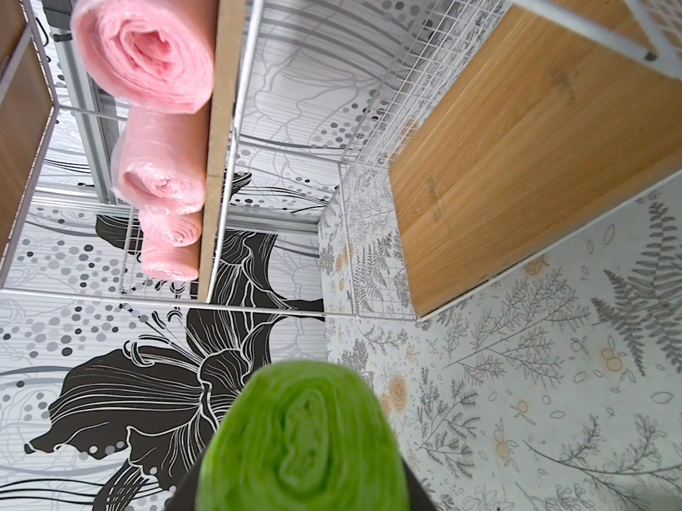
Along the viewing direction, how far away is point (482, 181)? The depth is 349 millimeters.
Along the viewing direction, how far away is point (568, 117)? The depth is 280 millimeters.
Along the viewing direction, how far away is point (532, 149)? The depth is 304 millimeters.
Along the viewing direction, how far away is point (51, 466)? The depth is 499 millimeters.
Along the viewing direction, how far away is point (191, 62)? The depth is 146 millimeters.
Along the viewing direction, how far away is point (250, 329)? The depth is 702 millimeters.
